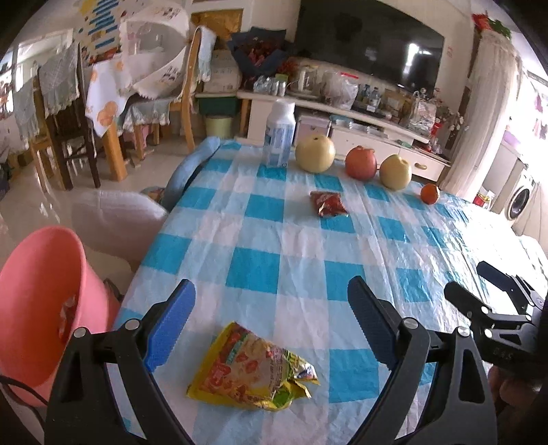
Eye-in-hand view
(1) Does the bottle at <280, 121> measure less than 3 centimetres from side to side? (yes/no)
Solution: no
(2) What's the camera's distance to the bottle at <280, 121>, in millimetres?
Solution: about 347 millimetres
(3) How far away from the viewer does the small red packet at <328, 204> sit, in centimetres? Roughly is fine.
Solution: about 30 centimetres
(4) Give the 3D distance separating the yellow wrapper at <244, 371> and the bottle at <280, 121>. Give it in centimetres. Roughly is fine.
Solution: about 37 centimetres
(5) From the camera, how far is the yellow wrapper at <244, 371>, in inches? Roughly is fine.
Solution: about 5 inches
